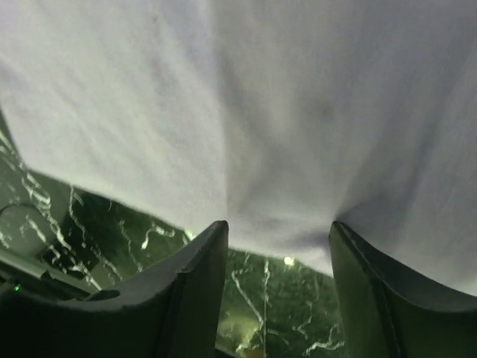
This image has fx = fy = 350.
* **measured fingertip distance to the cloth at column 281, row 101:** 0.06 meters
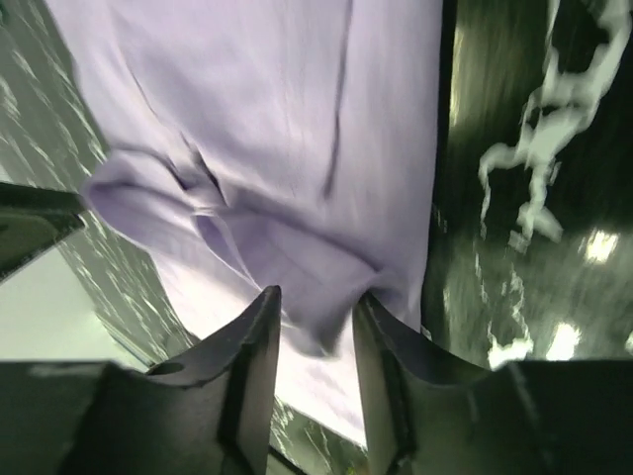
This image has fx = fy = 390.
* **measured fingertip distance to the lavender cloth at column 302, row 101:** 0.07 meters
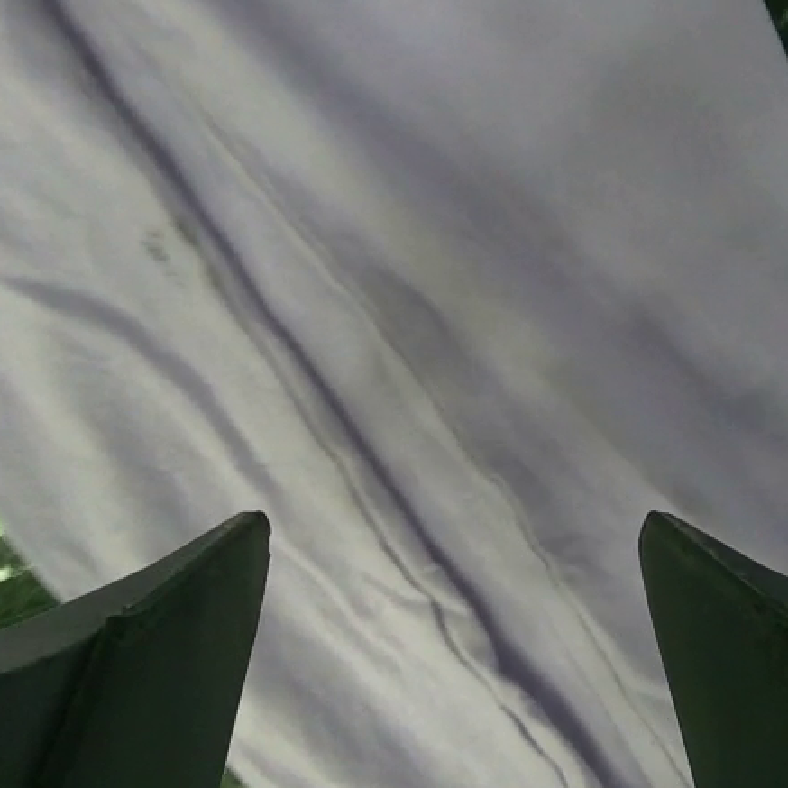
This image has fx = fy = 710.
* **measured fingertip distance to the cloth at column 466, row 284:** 0.06 meters
